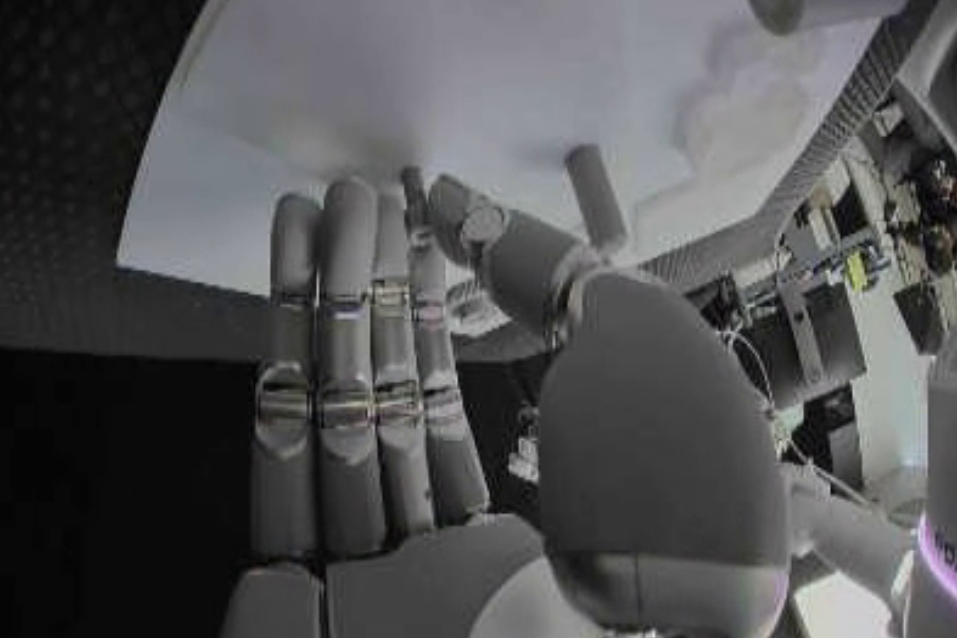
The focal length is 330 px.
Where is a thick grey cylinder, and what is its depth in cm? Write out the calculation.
Location: (600, 210)
Edges: (580, 146), (613, 250)
Size in the image = √((613 − 580)² + (250 − 146)²) = 109 px
Real size ≈ 4.1 cm
Depth = focal length × real size / size in the image = 330 × 4.1 / 109 = 12.4 cm
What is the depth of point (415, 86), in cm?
9.1
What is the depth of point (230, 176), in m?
0.09
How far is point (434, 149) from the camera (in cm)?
11.9
